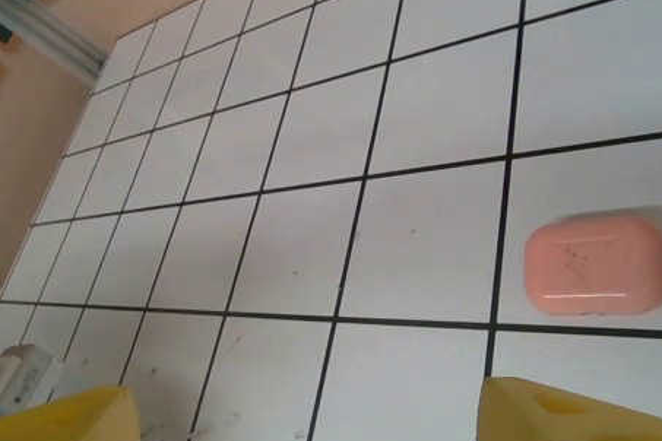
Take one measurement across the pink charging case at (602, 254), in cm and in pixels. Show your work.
Real span ≈ 4.7 cm
Edge pixels: (602, 213), (602, 314)
Span in pixels = 314 - 213 = 101 px
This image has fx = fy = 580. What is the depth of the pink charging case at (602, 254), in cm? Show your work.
Distance = focal length · real span / span in pixels = 580 · 4.7 / 101 = 27.0 cm
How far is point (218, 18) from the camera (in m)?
0.660
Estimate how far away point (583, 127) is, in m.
0.310
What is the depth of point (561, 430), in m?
0.070
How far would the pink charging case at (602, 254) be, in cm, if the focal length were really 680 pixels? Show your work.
Distance = focal length · real span / span in pixels = 680 · 4.7 / 101 = 31.6 cm
